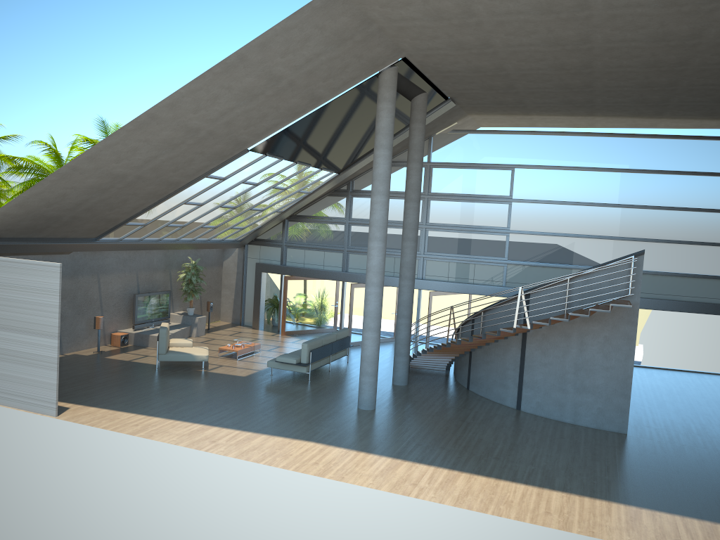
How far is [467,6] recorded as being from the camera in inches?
367

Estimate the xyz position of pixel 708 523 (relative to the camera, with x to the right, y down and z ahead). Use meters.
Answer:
(4.76, 3.46, 8.52)

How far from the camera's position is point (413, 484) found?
922 centimetres

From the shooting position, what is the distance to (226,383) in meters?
14.1

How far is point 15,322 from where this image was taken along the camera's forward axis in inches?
449

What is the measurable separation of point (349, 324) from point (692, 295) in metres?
9.69

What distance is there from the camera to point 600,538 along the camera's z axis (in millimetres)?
7907

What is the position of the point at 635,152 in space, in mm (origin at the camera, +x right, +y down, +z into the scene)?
(7537, -3225, 17072)

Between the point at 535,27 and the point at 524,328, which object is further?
the point at 524,328

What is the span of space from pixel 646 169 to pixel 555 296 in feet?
21.2

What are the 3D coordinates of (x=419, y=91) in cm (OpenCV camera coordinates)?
(136, -408, 1423)

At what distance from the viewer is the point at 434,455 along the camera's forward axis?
1046 cm

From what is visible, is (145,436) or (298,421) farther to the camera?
(298,421)

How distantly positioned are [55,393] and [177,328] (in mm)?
7483

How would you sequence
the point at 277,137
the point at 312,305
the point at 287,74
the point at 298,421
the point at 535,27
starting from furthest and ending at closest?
the point at 312,305
the point at 277,137
the point at 298,421
the point at 287,74
the point at 535,27

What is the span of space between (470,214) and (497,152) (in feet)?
6.30

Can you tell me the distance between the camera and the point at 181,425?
438 inches

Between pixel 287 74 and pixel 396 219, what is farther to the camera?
pixel 396 219

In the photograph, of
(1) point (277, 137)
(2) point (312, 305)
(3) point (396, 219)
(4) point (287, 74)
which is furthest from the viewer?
(2) point (312, 305)

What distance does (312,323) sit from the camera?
69.6 ft

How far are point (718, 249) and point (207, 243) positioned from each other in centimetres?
1463

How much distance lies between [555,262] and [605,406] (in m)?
6.03

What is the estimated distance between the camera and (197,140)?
12.0 metres
